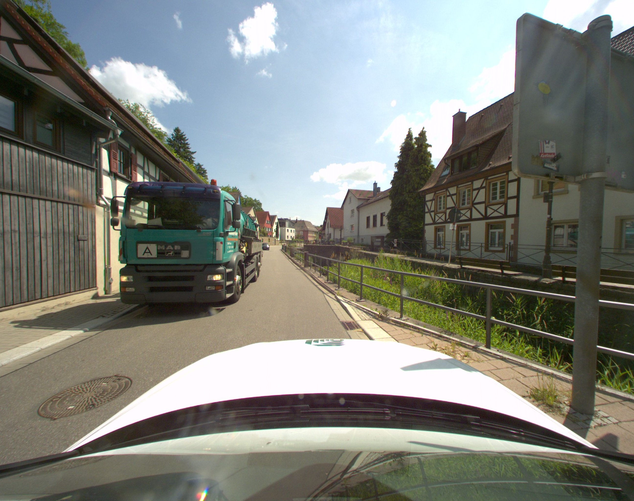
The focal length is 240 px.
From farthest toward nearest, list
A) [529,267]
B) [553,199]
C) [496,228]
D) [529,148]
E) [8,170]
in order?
[496,228]
[553,199]
[529,267]
[8,170]
[529,148]

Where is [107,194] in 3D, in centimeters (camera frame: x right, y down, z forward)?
(-662, -166, 733)

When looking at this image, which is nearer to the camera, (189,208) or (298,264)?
(189,208)

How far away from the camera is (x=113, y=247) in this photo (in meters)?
7.40

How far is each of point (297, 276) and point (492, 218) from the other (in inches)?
499

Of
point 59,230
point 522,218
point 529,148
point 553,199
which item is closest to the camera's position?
point 529,148

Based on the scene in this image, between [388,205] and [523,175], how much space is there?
28849 millimetres

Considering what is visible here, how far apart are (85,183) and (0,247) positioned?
262cm

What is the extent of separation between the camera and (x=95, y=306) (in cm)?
585

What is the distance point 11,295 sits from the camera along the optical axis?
4.73 meters

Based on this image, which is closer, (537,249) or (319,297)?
(319,297)

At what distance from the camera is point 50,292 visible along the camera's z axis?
5463 millimetres

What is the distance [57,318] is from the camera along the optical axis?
500cm

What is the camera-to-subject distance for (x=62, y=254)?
18.8ft

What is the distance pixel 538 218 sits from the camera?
12.5m

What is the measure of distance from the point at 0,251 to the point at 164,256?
2.69 meters

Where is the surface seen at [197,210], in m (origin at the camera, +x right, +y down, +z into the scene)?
(-3.78, -1.18, 7.25)

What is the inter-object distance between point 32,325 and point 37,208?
248 centimetres

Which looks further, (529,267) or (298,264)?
(298,264)

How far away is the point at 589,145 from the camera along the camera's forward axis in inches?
79.0

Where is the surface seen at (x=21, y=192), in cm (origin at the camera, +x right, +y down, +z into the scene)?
(-628, -117, 497)

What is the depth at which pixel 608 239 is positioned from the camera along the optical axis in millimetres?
10097

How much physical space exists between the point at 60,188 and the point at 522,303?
12.5m
